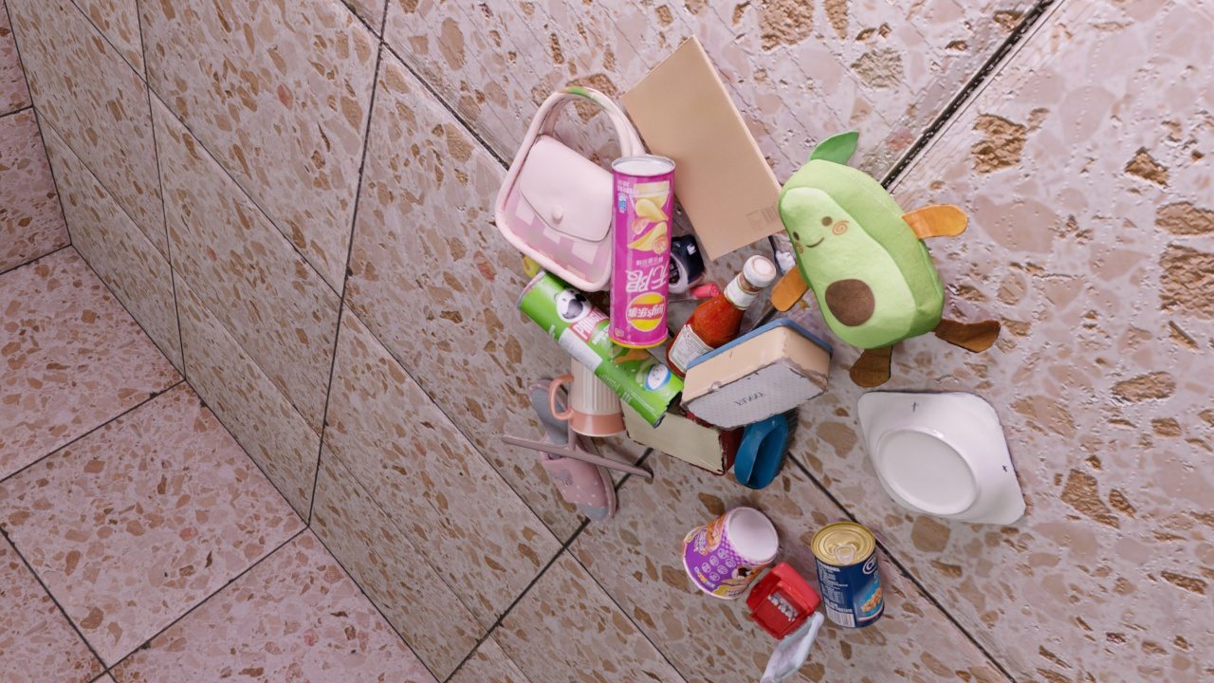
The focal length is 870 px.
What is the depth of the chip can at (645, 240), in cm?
98.4
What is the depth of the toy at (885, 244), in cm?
82.0
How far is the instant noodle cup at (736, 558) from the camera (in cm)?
118.5
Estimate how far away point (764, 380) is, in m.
0.95
